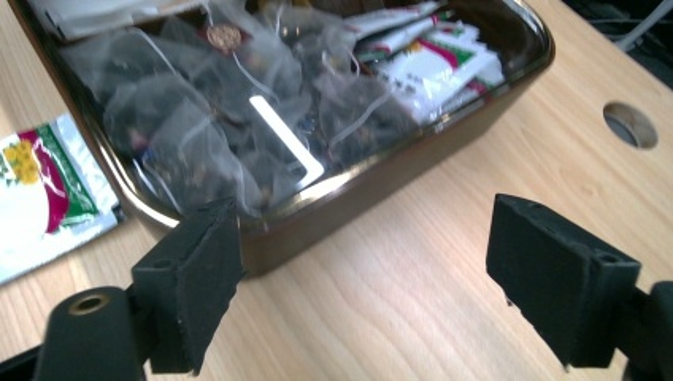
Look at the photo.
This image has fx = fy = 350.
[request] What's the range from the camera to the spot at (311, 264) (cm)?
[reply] 18.2 centimetres
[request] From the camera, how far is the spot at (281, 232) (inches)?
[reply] 5.1 inches
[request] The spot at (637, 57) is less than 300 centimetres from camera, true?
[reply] yes
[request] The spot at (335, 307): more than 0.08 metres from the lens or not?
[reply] yes
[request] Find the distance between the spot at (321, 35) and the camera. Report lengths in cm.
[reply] 18.0 centimetres
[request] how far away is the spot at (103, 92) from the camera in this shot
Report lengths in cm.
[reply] 14.3 centimetres
